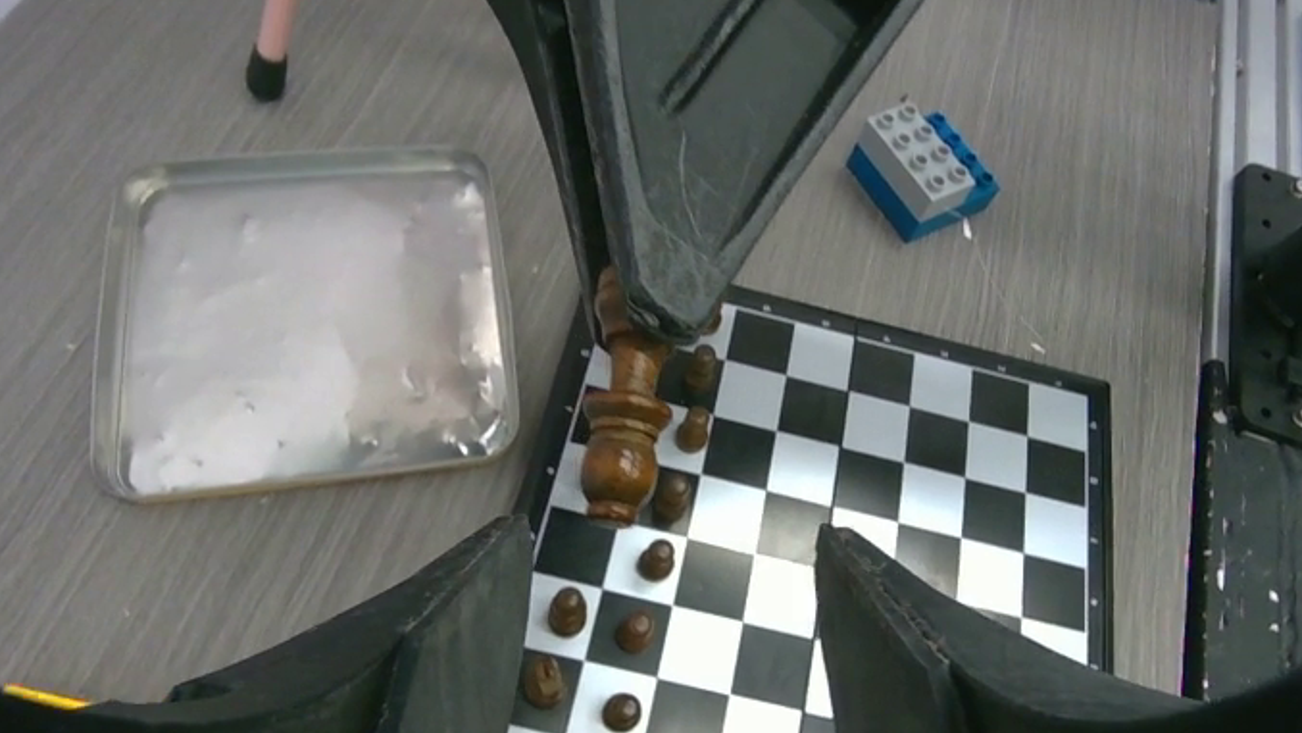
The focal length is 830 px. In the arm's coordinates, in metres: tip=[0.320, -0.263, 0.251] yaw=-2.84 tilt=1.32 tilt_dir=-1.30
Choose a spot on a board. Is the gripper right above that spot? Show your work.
Board: pixel (908, 437)
Spot straight below the gripper: (623, 708)
Gap right in the image ≈ 0.138 m
Gap up in the image ≈ 0.131 m
Image right, in the arm's axes = (cos(yaw), sin(yaw)) = (cos(-2.84), sin(-2.84)) = (-0.955, -0.297)
Image up, in the arm's axes = (-sin(yaw), cos(yaw)) = (0.297, -0.955)
Move = gap right × image right + gap up × image up = 0.138 × (-0.955, -0.297) + 0.131 × (0.297, -0.955) = (-0.093, -0.166) m
New position = tip + move = (0.320, -0.263) + (-0.093, -0.166) = (0.227, -0.429) m
Distance to move = √((-0.093)² + (-0.166)²) = 0.190 m
Lined up (within 0.02 m)? 0.190 ≥ 0.02, so no
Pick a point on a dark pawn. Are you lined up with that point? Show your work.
Dark pawn: pixel (568, 608)
Spot straight below the gripper: (623, 708)
Gap right in the image ≈ -0.025 m
Gap up in the image ≈ 0.039 m
Image right, in the arm's axes = (cos(yaw), sin(yaw)) = (cos(-2.84), sin(-2.84)) = (-0.955, -0.297)
Image up, in the arm's axes = (-sin(yaw), cos(yaw)) = (0.297, -0.955)
Move = gap right × image right + gap up × image up = -0.025 × (-0.955, -0.297) + 0.039 × (0.297, -0.955) = (0.035, -0.030) m
New position = tip + move = (0.320, -0.263) + (0.035, -0.030) = (0.355, -0.293) m
Distance to move = √(0.035² + (-0.030)²) = 0.046 m
Lined up (within 0.02 m)? 0.046 ≥ 0.02, so no
